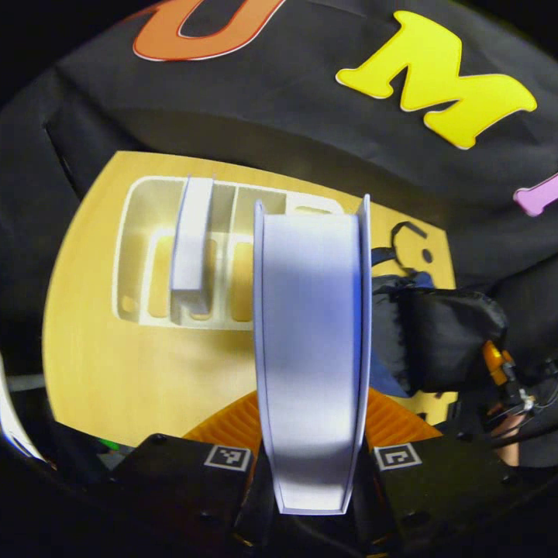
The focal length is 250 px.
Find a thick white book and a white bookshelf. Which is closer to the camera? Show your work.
Thick white book: at (311, 341), depth ≈ 8.9 cm
White bookshelf: at (156, 256), depth ≈ 42.3 cm
Compare the depths: 8.9 < 42.3
Closer to the camera: thick white book
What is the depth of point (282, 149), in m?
0.484
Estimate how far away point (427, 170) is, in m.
0.496
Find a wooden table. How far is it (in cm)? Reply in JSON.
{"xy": [125, 379], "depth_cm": 33.5}
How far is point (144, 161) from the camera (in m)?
0.451
